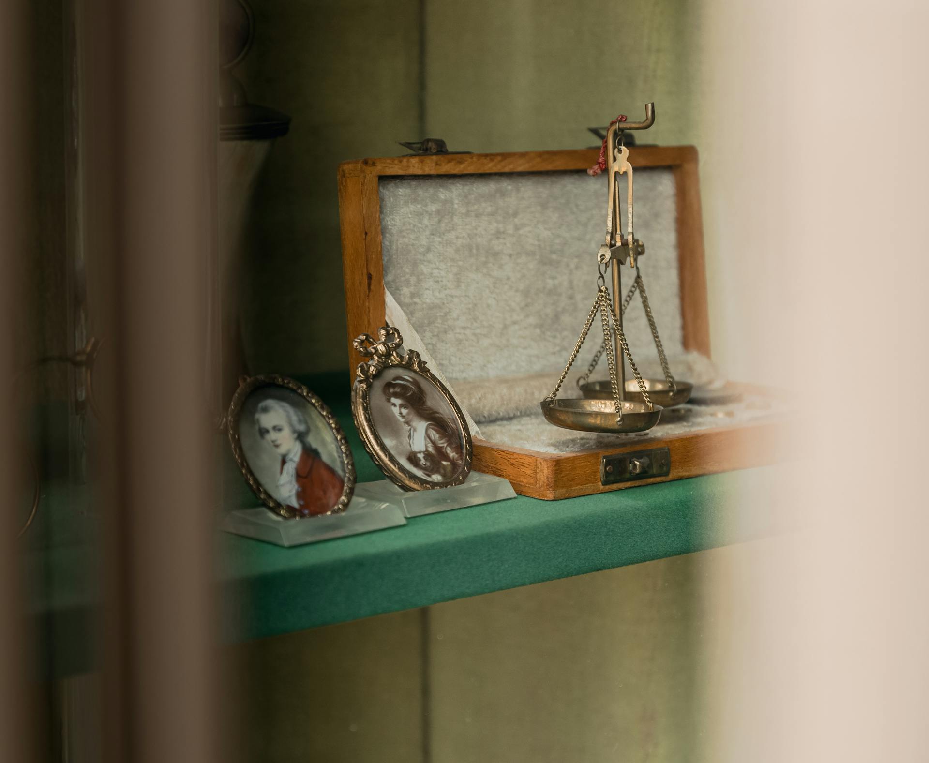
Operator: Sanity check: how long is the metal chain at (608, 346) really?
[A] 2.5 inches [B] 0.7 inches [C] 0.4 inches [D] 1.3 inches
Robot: A
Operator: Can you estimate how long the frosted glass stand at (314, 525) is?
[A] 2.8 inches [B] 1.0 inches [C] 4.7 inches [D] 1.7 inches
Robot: A
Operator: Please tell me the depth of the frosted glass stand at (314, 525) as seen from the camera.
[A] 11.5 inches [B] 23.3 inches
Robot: B
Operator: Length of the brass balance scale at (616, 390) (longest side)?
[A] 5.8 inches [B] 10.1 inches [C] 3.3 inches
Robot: A
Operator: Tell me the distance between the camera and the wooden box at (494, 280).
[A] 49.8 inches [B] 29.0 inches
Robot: B
